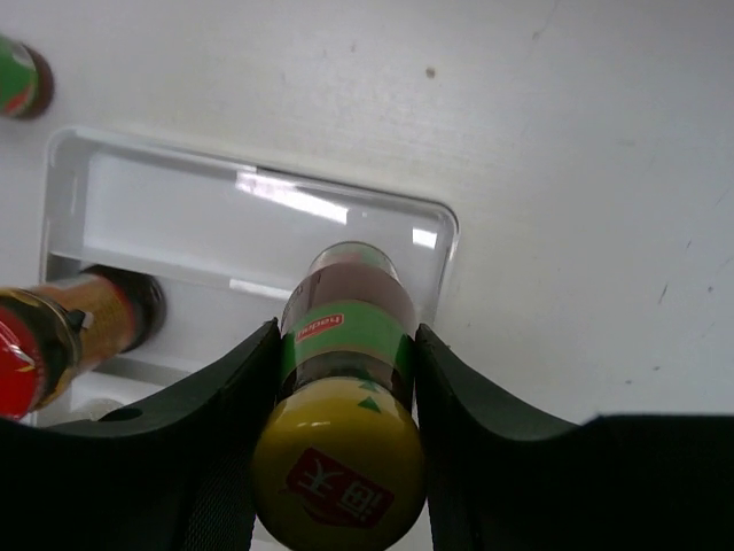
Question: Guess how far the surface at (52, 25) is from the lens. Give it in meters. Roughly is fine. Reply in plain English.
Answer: Seen from the camera, the surface at (52, 25) lies at a depth of 0.31 m.

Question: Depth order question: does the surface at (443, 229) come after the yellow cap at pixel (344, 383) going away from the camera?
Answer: yes

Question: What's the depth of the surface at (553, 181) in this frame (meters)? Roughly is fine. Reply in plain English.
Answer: The surface at (553, 181) appears at a camera distance of 0.31 m.

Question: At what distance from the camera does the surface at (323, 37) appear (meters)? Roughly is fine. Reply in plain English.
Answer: In camera coordinates, the surface at (323, 37) has a depth of 0.31 m.

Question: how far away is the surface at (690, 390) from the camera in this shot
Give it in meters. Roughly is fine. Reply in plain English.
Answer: The z-distance from the camera to the surface at (690, 390) is 0.33 m.

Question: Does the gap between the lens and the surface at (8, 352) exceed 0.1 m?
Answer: yes

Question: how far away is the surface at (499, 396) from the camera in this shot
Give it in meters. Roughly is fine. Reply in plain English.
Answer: Along the camera's viewing axis, the surface at (499, 396) is 0.09 m out.

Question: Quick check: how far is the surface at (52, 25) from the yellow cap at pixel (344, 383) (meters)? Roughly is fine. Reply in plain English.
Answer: Measured in 3D, the distance from the surface at (52, 25) to the yellow cap at pixel (344, 383) is 0.37 m.

